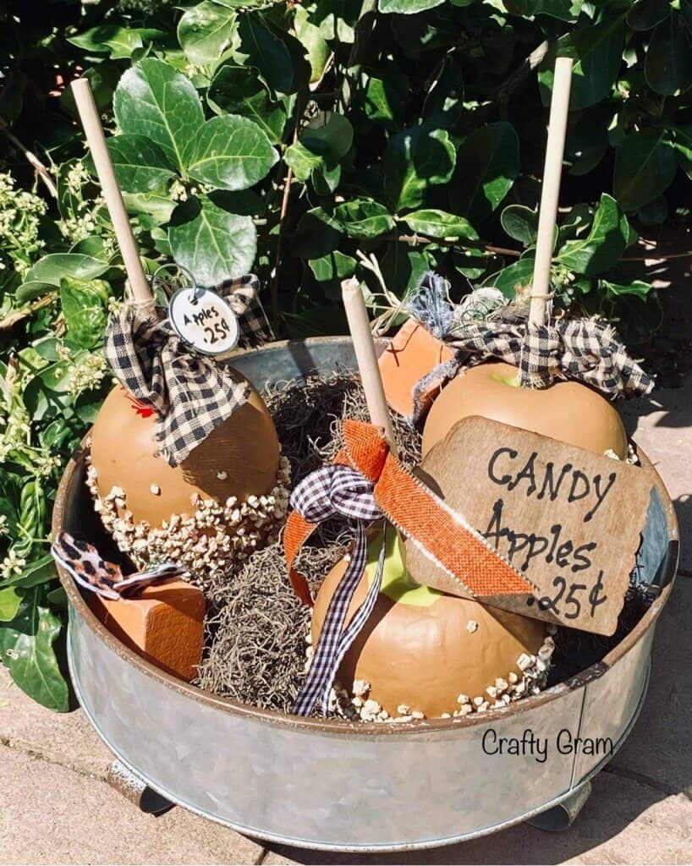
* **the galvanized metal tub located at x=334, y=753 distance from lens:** 65 cm
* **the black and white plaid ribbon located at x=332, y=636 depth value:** 67 cm
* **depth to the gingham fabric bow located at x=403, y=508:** 65 cm
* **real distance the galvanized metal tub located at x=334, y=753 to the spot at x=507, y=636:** 9 cm
